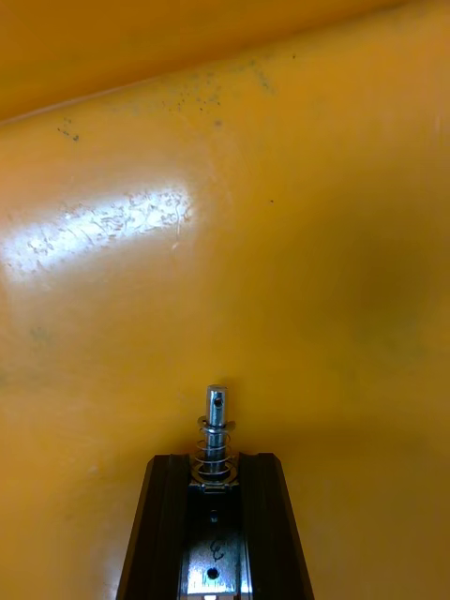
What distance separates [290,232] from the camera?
97mm

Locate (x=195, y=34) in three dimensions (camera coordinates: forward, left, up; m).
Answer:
(0.084, 0.005, 0.059)

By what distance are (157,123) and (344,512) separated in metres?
0.119

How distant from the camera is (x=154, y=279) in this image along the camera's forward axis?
0.100m

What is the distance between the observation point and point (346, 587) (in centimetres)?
10.6

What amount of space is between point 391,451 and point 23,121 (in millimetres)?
135

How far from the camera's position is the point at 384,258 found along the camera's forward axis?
0.316 ft

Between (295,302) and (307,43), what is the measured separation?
0.066 metres

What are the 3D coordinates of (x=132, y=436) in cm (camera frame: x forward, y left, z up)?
(10.5, 2.4, -4.2)

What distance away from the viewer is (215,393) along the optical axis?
0.099 meters

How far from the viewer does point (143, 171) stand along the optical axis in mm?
98

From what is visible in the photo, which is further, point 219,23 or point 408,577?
point 408,577

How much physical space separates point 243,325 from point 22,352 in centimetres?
6.3

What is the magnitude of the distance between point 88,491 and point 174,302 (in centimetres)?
6.2

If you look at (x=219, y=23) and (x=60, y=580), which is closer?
(x=219, y=23)

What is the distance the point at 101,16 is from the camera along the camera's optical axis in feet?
0.242

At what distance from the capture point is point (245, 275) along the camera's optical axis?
0.099m

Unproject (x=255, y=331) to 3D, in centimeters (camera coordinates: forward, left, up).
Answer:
(10.0, -1.1, -1.1)

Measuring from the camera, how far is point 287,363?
10.0 centimetres

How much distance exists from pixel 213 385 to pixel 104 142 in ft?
0.235
